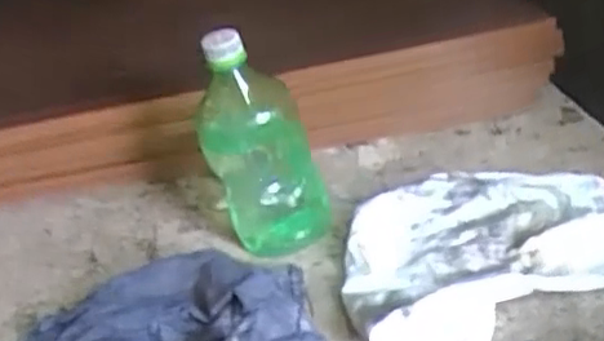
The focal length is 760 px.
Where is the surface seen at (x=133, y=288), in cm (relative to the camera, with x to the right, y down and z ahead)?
(-13.1, 9.3, 61.5)

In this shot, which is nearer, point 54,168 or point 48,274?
point 48,274

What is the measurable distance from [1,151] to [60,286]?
16.0cm

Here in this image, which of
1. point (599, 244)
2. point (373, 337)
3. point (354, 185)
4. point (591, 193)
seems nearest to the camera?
point (373, 337)

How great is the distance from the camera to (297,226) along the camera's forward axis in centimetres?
68.3

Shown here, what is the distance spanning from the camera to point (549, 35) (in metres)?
0.792

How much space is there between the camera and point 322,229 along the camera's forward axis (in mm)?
684

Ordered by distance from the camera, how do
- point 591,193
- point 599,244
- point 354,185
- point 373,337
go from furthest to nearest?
point 354,185 > point 591,193 > point 599,244 > point 373,337

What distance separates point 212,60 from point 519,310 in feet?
1.025

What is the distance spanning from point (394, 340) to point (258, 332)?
96 millimetres

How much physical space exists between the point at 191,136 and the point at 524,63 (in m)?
0.364

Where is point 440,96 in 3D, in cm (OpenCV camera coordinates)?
(15.3, -8.2, 82.8)

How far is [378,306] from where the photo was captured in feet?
1.842

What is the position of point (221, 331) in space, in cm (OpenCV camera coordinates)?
(-5.7, 11.4, 55.3)

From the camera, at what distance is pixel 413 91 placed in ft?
2.693

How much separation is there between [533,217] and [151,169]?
40.0 cm

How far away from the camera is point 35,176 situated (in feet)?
2.661

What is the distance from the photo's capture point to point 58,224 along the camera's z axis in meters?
0.785

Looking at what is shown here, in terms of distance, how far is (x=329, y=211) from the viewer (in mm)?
697

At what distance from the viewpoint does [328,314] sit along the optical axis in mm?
623

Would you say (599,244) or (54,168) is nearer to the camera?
(599,244)

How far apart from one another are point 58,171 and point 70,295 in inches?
6.64

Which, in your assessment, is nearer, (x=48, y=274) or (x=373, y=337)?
(x=373, y=337)
